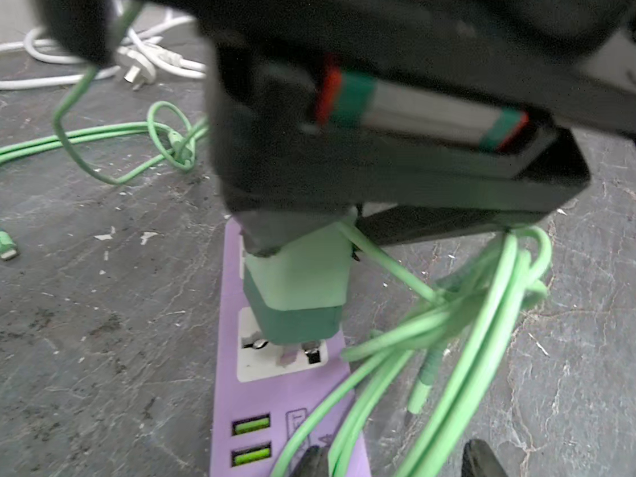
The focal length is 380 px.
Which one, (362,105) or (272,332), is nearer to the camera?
(362,105)

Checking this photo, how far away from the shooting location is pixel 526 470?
0.451ft

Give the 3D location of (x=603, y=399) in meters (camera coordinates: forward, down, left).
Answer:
(0.152, 0.070, -0.133)

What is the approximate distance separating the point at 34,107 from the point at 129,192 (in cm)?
17.3

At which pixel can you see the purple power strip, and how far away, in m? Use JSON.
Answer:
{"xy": [259, 396], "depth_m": 0.143}

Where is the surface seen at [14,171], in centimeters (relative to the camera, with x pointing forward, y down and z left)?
(32.2, -4.3, 20.6)

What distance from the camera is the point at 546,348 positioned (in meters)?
0.17

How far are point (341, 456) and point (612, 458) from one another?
0.12 metres

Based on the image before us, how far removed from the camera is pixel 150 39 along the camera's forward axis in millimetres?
486

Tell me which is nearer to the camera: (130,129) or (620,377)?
(620,377)

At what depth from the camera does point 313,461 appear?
85mm

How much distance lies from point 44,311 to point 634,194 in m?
0.39

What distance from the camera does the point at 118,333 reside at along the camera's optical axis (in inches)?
8.23

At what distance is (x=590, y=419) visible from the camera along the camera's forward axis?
147 mm

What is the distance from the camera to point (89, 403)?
0.603ft

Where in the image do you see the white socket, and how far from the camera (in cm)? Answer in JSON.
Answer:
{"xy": [265, 364], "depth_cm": 15.2}

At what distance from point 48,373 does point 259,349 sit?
0.10 meters

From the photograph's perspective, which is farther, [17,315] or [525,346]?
[17,315]

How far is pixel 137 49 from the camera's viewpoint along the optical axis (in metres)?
0.41
